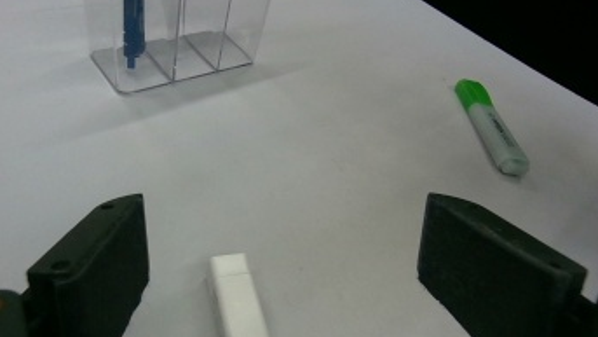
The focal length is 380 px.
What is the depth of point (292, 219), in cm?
23.9
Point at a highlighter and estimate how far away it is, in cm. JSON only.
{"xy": [492, 138], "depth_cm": 32.6}
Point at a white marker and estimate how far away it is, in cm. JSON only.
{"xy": [243, 327], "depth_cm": 16.8}
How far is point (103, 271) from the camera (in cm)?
7.2
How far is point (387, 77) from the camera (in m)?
0.38
